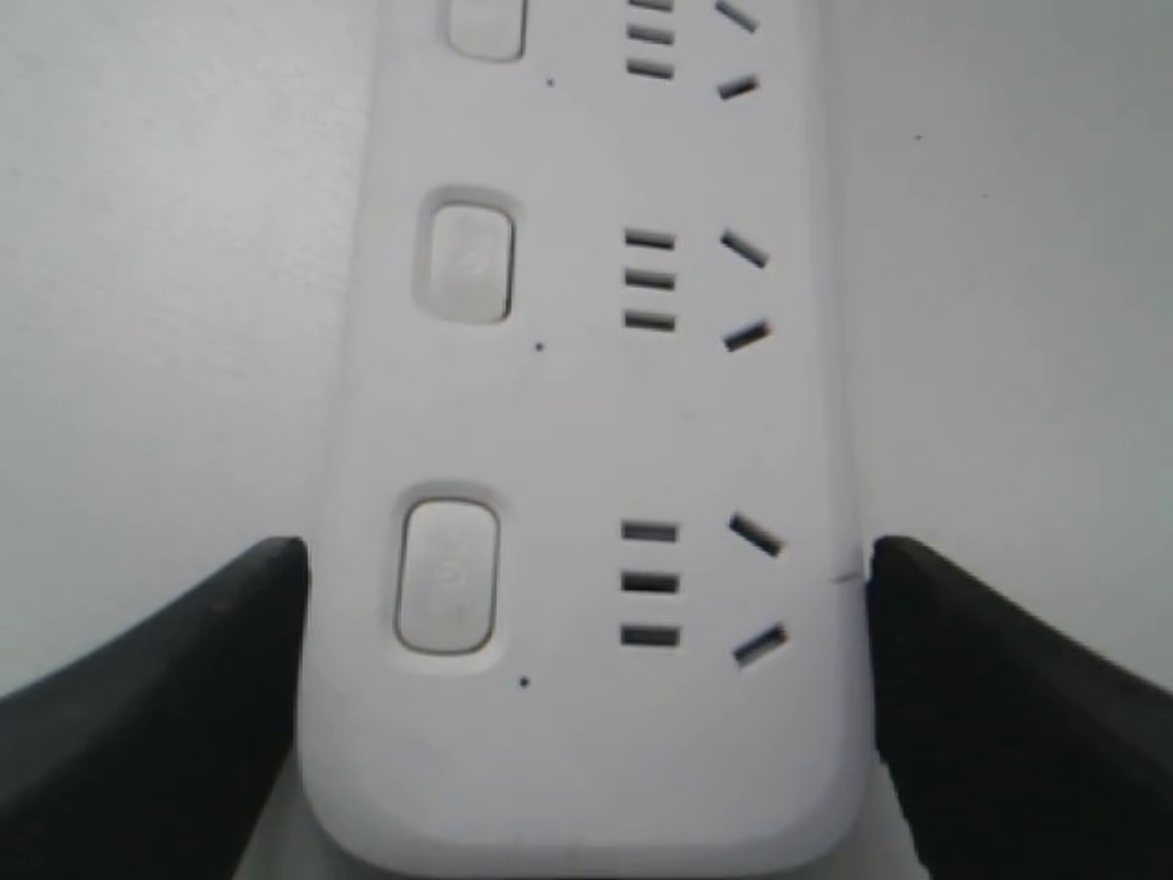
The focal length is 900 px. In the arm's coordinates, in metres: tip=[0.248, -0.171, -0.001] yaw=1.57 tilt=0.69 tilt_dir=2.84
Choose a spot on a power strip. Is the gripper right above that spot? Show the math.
Power strip: at (589, 637)
Spot straight below the gripper: (595, 639)
Gap right in the picture ≈ -0.004 m
Gap up in the picture ≈ 0.000 m
Picture right, in the arm's axes = (cos(yaw), sin(yaw)) = (cos(1.57), sin(1.57)) = (0.001, 1.000)
Picture up, in the arm's axes = (-sin(yaw), cos(yaw)) = (-1.000, 0.001)
Move = gap right × picture right + gap up × picture up = -0.004 × (0.001, 1.000) + 0.000 × (-1.000, 0.001) = (0.000, -0.004) m
Target = tip + move = (0.248, -0.171) + (0.000, -0.004) = (0.248, -0.175) m
Distance to move = √(0.000² + (-0.004)²) = 0.004 m
Lined up (within 0.02 m)? 0.004 < 0.02, so yes
